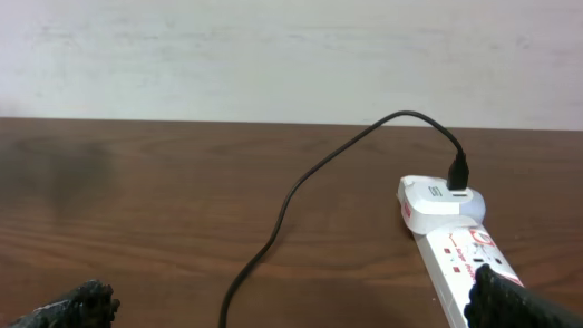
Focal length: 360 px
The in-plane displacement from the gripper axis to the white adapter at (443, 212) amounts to 14.6 centimetres to the right and 9.3 centimetres down.
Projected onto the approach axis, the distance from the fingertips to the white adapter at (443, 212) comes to 21.2 centimetres.
